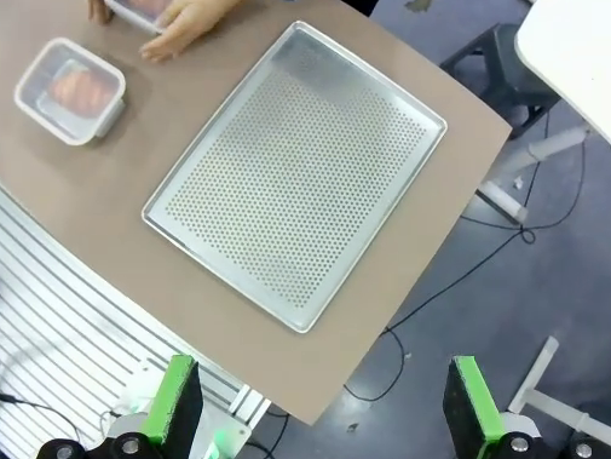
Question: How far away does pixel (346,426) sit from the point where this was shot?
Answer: 149.2 cm

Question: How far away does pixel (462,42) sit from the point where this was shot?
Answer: 163.8 cm

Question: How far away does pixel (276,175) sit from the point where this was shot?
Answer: 65.7 cm

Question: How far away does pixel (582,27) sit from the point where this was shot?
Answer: 71.9 cm

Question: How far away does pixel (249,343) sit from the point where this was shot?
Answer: 63.6 cm

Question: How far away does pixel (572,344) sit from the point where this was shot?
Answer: 156.5 cm

